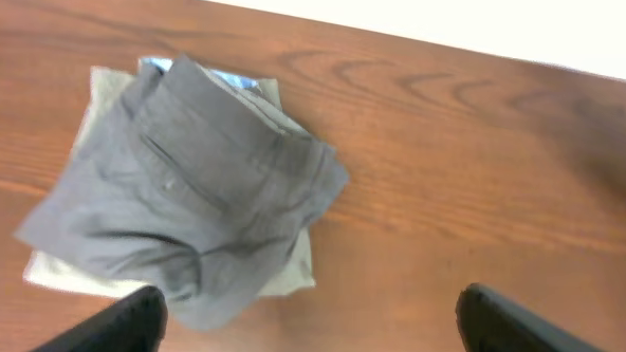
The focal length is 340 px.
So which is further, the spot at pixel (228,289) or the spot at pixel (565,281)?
the spot at pixel (565,281)

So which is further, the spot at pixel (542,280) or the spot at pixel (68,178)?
the spot at pixel (542,280)

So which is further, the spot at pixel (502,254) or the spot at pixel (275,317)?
the spot at pixel (502,254)

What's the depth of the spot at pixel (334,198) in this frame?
0.439 m

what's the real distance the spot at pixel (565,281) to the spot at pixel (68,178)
0.639 m

